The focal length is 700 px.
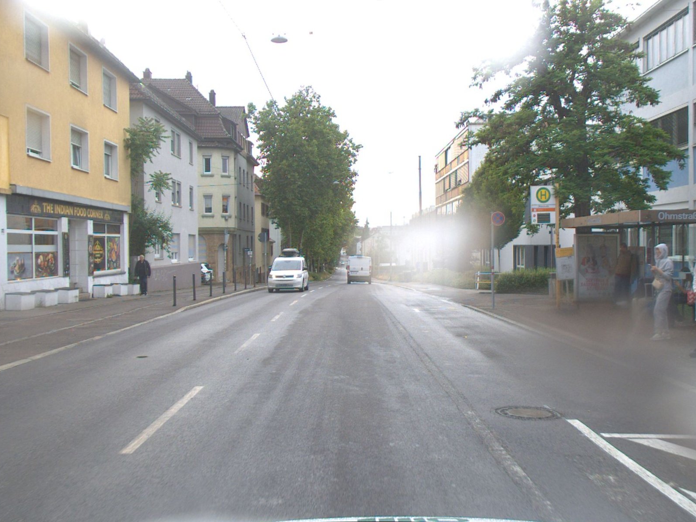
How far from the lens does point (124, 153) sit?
31.5 meters

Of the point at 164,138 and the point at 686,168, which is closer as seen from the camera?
the point at 686,168

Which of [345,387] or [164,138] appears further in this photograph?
[164,138]

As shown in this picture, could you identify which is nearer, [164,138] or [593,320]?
[593,320]

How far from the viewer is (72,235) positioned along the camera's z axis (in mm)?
27257

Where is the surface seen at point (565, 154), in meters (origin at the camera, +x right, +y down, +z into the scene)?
(6.43, -3.00, 20.52)

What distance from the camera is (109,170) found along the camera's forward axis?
100 ft

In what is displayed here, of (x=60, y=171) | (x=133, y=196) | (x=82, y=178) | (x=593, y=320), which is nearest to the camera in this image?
(x=593, y=320)

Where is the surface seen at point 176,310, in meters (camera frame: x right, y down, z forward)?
(-5.18, 1.42, 21.50)

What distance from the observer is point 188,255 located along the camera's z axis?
44.5 meters

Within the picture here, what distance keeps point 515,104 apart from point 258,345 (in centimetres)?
1435

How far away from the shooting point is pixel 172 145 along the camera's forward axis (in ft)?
134

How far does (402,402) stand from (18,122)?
18.0 meters

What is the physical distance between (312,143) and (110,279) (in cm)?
3147

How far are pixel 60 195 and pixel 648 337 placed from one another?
1910cm

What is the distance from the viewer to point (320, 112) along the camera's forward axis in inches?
2461

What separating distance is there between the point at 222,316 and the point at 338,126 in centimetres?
4632

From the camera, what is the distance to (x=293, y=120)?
62561 mm

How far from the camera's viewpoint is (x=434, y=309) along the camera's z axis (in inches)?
892

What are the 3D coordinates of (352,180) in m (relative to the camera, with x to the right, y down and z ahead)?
(0.40, -6.82, 62.66)

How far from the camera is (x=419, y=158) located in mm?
53291

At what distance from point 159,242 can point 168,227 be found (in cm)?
145

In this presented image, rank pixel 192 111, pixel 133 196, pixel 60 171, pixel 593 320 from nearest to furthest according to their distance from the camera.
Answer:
pixel 593 320, pixel 60 171, pixel 133 196, pixel 192 111
